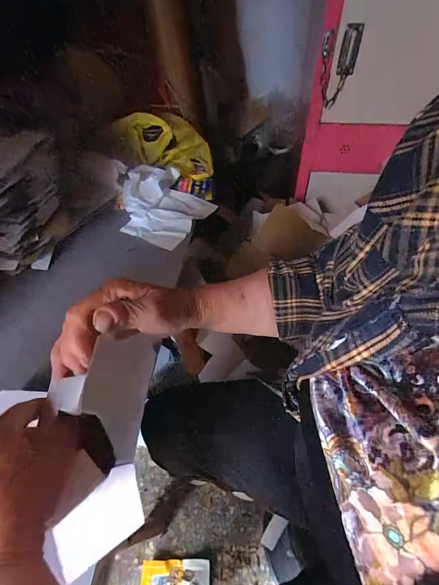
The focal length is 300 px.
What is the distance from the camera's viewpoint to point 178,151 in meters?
0.720

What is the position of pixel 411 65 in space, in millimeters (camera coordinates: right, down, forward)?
(508, -601, 787)

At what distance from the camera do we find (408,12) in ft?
2.270

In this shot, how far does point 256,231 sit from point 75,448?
622 millimetres

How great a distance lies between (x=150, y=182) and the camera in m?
0.659

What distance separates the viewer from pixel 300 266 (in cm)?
33.0

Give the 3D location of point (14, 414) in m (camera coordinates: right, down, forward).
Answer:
(-0.147, 0.088, 0.215)

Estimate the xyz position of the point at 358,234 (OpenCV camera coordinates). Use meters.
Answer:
(0.096, -0.040, 0.206)

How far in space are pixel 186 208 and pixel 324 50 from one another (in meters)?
0.472

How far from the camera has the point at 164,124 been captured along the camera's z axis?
0.629 metres

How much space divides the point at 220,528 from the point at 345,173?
985 millimetres

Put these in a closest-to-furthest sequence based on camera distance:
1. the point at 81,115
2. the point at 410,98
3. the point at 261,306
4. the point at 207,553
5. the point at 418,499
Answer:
the point at 418,499 < the point at 261,306 < the point at 81,115 < the point at 207,553 < the point at 410,98

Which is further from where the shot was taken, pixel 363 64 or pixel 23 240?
pixel 363 64

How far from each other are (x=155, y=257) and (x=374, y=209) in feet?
1.842

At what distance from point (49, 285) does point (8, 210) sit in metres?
0.148

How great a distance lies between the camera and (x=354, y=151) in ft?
2.727

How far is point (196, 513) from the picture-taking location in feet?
2.437

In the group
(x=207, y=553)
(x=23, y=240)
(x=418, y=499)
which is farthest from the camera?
(x=207, y=553)

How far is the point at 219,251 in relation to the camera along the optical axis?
737 millimetres

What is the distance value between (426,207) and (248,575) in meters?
0.850

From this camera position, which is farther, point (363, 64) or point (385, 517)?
point (363, 64)

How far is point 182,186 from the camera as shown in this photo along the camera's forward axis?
2.192 ft

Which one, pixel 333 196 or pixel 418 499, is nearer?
pixel 418 499
